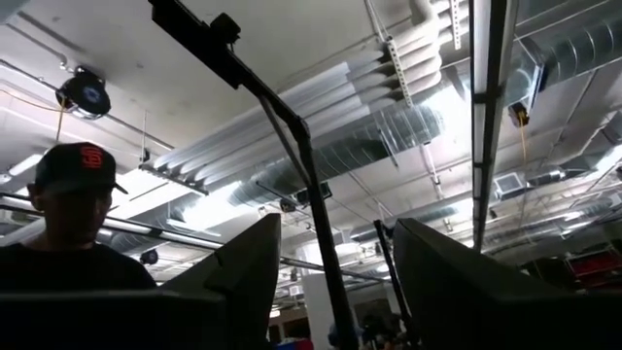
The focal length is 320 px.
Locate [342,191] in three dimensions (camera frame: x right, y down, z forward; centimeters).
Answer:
(49.0, 27.1, 467.3)

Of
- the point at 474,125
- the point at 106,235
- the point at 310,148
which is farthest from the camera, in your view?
the point at 106,235

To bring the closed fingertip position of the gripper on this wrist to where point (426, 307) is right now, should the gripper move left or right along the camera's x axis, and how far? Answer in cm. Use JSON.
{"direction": "right", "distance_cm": 2.0}

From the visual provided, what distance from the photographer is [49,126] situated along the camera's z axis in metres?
2.581

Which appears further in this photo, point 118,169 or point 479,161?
point 118,169

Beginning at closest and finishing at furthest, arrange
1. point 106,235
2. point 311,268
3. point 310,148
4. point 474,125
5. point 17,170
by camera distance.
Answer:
point 310,148 → point 474,125 → point 17,170 → point 106,235 → point 311,268

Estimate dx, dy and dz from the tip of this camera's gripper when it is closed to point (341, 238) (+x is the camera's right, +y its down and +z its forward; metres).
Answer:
(0.586, 1.205, 5.746)

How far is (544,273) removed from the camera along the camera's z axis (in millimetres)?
5709

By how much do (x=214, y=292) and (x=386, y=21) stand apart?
106.73 inches

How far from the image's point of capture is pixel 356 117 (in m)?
2.539

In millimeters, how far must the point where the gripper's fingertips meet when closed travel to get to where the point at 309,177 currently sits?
868

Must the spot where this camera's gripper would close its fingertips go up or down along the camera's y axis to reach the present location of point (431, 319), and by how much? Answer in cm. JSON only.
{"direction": "down", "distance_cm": 1.9}

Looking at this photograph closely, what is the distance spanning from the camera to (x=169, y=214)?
11.475 ft

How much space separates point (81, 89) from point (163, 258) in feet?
14.061

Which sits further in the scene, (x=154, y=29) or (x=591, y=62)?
(x=591, y=62)

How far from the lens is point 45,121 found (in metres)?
2.525

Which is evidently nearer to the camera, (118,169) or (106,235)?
(118,169)

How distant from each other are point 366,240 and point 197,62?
4.407 metres

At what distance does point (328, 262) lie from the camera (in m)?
0.849

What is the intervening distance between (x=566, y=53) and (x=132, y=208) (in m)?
4.047

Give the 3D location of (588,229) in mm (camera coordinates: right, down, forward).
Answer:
(5176, 1064, 5796)

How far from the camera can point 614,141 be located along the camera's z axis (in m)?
4.315

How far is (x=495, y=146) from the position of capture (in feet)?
8.670

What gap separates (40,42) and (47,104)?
0.570m

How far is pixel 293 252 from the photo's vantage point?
5.963m

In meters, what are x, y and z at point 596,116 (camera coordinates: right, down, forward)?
(3.664, -0.719, 3.994)

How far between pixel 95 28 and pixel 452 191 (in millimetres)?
5225
